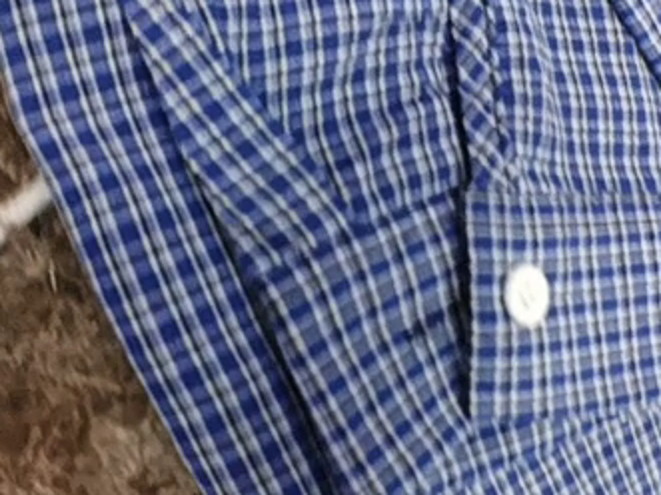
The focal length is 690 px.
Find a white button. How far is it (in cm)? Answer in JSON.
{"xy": [526, 292], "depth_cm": 14.2}
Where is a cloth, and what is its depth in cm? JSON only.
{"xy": [344, 66], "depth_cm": 12.5}
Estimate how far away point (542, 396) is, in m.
0.146
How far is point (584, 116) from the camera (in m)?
0.156
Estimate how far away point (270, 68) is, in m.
0.119
